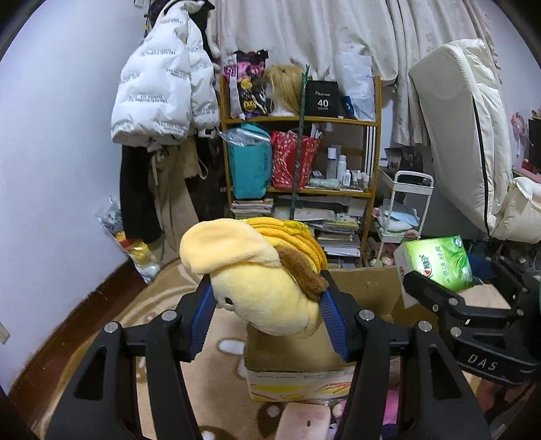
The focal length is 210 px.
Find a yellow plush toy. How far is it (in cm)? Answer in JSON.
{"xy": [263, 265], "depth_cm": 10.1}
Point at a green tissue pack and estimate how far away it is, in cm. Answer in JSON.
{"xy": [442, 260], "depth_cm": 12.3}
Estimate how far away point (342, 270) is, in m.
0.270
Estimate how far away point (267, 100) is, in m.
0.849
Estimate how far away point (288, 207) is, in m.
1.007
